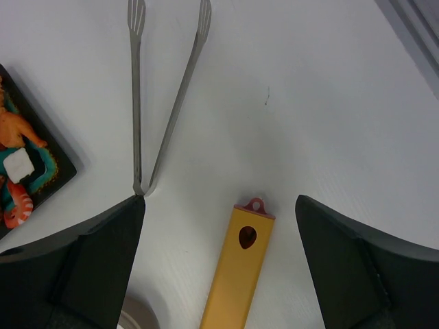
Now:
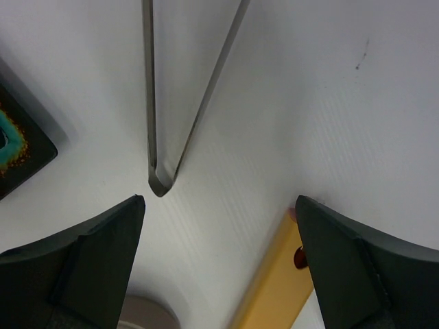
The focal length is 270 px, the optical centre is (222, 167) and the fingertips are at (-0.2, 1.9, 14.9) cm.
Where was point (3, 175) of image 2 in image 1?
[39, 192]
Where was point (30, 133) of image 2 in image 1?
[61, 161]
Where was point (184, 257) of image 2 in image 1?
[161, 254]
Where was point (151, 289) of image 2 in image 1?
[133, 287]
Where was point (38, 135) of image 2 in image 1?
[65, 161]
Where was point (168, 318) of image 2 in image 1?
[149, 317]
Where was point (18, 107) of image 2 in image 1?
[57, 145]
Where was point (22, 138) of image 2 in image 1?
[55, 166]
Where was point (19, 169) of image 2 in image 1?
[50, 186]
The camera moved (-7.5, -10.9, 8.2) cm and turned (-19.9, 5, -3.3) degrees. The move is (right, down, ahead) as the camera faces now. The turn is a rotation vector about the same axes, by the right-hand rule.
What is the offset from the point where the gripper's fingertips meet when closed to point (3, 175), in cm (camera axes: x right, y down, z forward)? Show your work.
Match in image 1: (39, 192)
Lens distortion: small
With the camera's turn undone = (39, 192) rotated by (19.9, -5, 3.3) degrees = (-4, 82)
Parallax in y = 82 − 175 = -93 px
Pixels from centre = 82 − 167 = -85 px
Depth = (focal length × move down − pixels from centre × move ahead) / parallax = (270 × (-10.9) − (-85) × 8.2) / (-93) = (-2943 − (-697)) / (-93) = -2246 / (-93) = 24.2 cm
Right of the camera ≈ -20.0 cm
Down from the camera ≈ 0.8 cm
Offset = (right, down, depth) − fingertips = (-20.0, 0.8, 24.2) − (-0.2, 1.9, 14.9) = (-19.8, -1.1, 9.3) cm
If I closed now, would that point be between the fingertips? no
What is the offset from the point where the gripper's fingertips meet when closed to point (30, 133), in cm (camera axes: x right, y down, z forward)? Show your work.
Match in image 1: (61, 161)
Lens distortion: small
With the camera's turn undone = (61, 161) rotated by (19.9, -5, 3.3) degrees = (16, 47)
Parallax in y = 47 − 133 = -86 px
Pixels from centre = 47 − 167 = -120 px
Depth = (focal length × move down − pixels from centre × move ahead) / parallax = (270 × (-10.9) − (-120) × 8.2) / (-86) = (-2943 − (-984)) / (-86) = -1959 / (-86) = 22.8 cm
Right of the camera ≈ -16.5 cm
Down from the camera ≈ -2.9 cm
Offset = (right, down, depth) − fingertips = (-16.5, -2.9, 22.8) − (-0.2, 1.9, 14.9) = (-16.3, -4.8, 7.9) cm
If I closed now, would that point be between the fingertips? no
